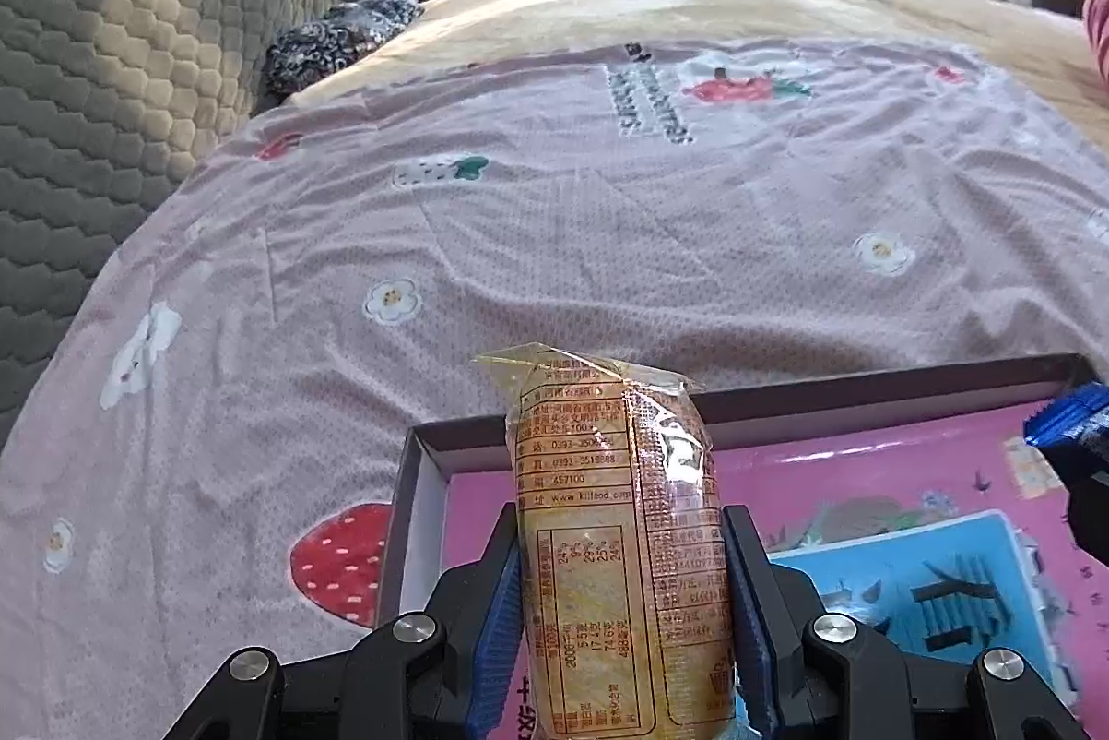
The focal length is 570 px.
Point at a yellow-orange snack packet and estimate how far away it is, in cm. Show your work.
Position in the image: (618, 571)
Endpoints: (525, 576), (722, 546)
Size in the image = √((722 − 525)² + (576 − 546)²) = 199 px
Actual size ≈ 3.7 cm
Distance from the camera = focal length × actual size ÷ size in the image = 570 × 3.7 ÷ 199 = 10.6 cm
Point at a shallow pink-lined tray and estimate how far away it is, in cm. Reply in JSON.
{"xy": [871, 470], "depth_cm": 21.4}
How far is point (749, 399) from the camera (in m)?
0.219
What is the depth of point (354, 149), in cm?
44.0
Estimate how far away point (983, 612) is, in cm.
17.0
